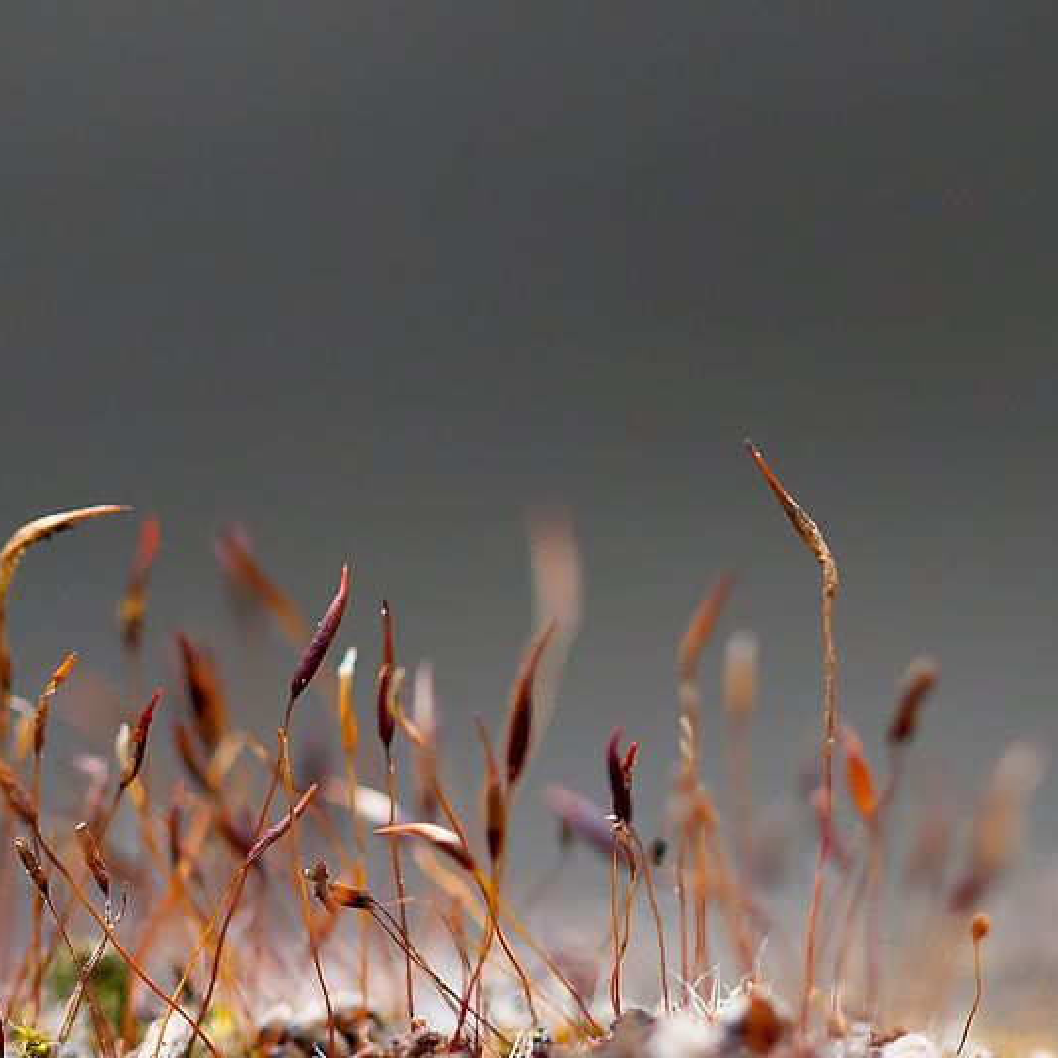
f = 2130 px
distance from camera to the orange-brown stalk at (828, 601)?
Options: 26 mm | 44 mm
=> 44 mm
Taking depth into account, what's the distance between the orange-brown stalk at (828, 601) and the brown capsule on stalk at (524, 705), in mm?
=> 7 mm
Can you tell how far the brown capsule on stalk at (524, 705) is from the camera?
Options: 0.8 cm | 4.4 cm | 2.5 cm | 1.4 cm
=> 4.4 cm
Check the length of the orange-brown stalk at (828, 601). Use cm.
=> 1.2 cm
